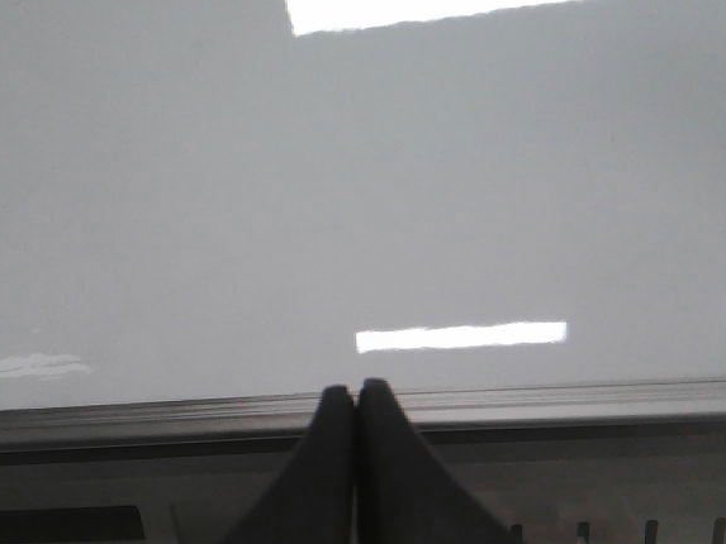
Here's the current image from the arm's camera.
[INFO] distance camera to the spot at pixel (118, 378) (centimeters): 33.3
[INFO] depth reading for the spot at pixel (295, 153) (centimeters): 34.2
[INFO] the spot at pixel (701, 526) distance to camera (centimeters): 37.3
